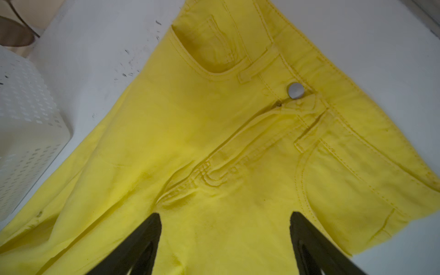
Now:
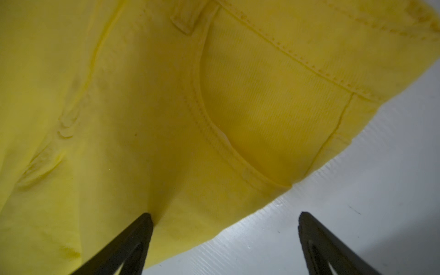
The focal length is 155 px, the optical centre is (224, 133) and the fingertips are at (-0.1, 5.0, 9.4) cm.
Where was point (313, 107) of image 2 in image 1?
[367, 207]
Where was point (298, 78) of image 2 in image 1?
[359, 188]
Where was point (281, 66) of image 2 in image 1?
[349, 181]
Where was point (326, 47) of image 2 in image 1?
[377, 176]
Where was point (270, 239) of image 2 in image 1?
out of view
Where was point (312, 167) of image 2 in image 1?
[365, 247]
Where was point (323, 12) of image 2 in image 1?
[377, 159]
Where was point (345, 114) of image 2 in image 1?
[388, 220]
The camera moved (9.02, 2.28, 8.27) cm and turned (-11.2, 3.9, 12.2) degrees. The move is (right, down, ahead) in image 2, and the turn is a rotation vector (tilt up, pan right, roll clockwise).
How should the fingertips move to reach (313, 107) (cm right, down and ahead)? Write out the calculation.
In image 1: (367, 207)
Lens distortion: small
Without the rotation = (367, 207) rotated by (11.2, -3.9, -12.2) degrees = (350, 143)
Disparity in x = 350 - 313 = 37 px
Pixels from centre = 350 - 224 = 126 px
Depth = (focal length * move right - pixels from centre * move ahead) / disparity = (155 * 9.02 - 126 * 8.27) / 37 = (1398.1 - 1042.02) / 37 = 356.08 / 37 = 9.6 cm
Right of the camera = (x - centre x) * depth / focal length = (313 - 224) * 9.6 / 155 = 5.5 cm
Down from the camera = (y - centre y) * depth / focal length = (107 - 133) * 9.6 / 155 = -1.6 cm
From the fingertips = (right, down, depth) - fingertips = (5.5, -1.6, 9.6) - (-0.1, 5.0, 9.4) = (5.6, -6.6, 0.2) cm
Between the fingers? no
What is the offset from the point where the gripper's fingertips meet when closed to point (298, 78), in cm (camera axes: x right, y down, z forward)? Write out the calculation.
In image 1: (359, 188)
Lens distortion: small, but non-square pixels can throw off triangulation
Estimated depth ~ 9.3 cm
Right of the camera ~ 4.4 cm
Down from the camera ~ -3.1 cm
From the fingertips = (right, down, depth) - fingertips = (4.4, -3.1, 9.3) - (-0.1, 5.0, 9.4) = (4.5, -8.1, -0.1) cm
Between the fingers? no
